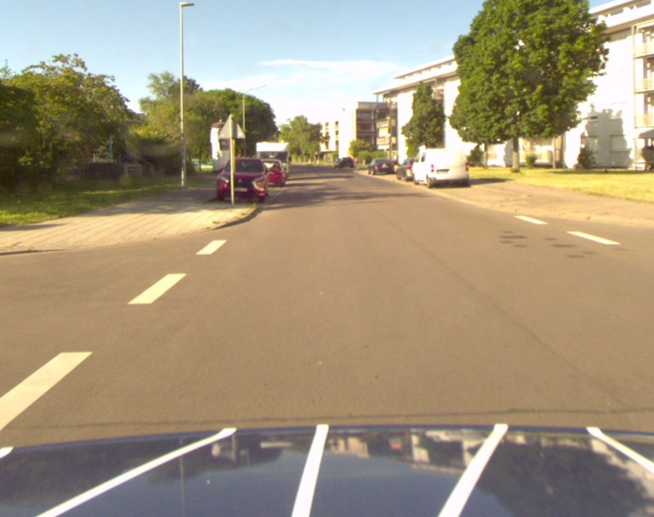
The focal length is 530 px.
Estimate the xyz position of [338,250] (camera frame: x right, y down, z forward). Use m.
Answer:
(0.19, -0.19, 9.44)

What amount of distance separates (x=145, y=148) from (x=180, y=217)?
25.9 metres

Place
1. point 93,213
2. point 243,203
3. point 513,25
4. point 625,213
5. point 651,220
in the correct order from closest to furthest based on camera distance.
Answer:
point 651,220 → point 625,213 → point 93,213 → point 243,203 → point 513,25

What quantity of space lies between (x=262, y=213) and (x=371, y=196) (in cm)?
410

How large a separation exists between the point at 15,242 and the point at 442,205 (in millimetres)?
10881

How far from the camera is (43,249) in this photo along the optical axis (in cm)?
987

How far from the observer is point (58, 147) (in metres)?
24.0

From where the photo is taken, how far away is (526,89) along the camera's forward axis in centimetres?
2712

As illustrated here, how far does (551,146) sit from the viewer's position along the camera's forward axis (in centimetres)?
4954

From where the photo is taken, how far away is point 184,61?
23.3 m

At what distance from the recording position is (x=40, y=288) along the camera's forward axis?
23.5ft

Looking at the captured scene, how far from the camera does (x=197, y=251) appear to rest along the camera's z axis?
9865 mm

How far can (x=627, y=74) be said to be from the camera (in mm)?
42594

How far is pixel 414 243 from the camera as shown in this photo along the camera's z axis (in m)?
9.32

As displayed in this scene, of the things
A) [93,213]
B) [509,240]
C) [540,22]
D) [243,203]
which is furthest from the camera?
[540,22]

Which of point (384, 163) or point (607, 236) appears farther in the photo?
point (384, 163)

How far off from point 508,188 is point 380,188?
207 inches

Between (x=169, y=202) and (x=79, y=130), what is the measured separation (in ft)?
36.9

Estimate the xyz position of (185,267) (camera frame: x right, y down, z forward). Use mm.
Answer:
(-2241, 100, 8454)

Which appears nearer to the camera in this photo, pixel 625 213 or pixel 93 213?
pixel 625 213

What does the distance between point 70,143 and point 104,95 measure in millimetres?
2755

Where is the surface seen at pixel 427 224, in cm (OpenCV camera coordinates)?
(213, -77, 1136)
